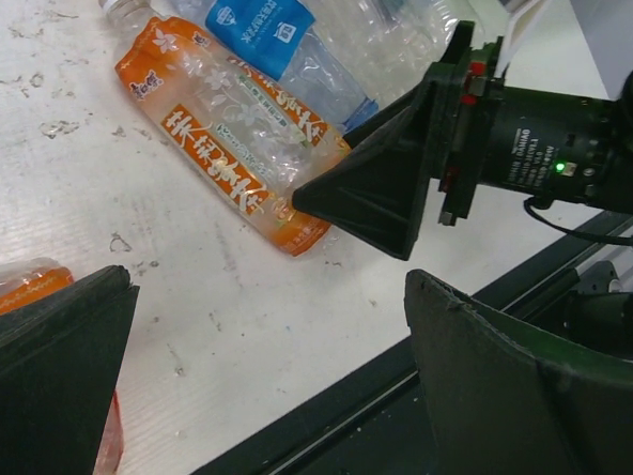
[request] Direction in the image for moving the blue label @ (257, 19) to the bottle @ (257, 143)? Answer up or down.
[reply] down
[request] Should the gripper translate right or left in the image frame to decrease separation from the bottle?
[reply] left
[request] Hey, can you tell whether the gripper is left or right of the blue label in this picture?
[reply] right
